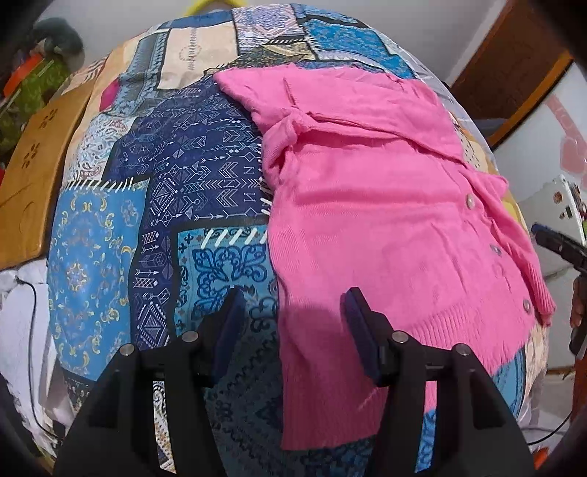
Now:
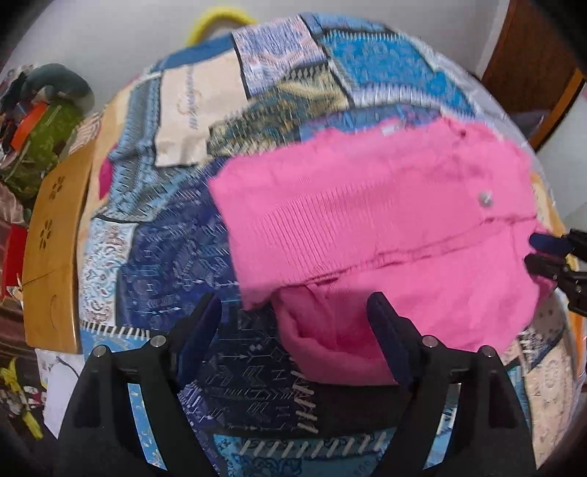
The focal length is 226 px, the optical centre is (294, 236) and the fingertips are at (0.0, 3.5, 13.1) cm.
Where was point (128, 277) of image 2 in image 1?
[125, 143]
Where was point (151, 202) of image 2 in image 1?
[151, 108]
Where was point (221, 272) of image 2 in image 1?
[215, 116]
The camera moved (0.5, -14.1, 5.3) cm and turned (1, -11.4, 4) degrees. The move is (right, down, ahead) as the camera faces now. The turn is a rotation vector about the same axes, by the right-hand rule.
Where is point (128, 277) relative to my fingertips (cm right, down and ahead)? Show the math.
Same point in image 1: (125, 143)
Lens distortion: too large to triangulate
Depth by eye ~ 19.2 cm
Right of the camera ~ -17.8 cm
Down from the camera ~ 4.4 cm
From the fingertips = (right, down, depth) - fingertips = (-17.8, 4.4, 19.2) - (0.0, 3.5, 13.1) = (-17.8, 0.9, 6.1) cm
Between the fingers? no
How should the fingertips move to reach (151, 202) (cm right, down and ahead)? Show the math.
Same point in image 1: (151, 108)
Lens distortion: too large to triangulate
Depth by eye ~ 25.7 cm
Right of the camera ~ -19.1 cm
Down from the camera ~ -4.6 cm
From the fingertips = (right, down, depth) - fingertips = (-19.1, -4.6, 25.7) - (0.0, 3.5, 13.1) = (-19.1, -8.1, 12.6) cm
Between the fingers? no
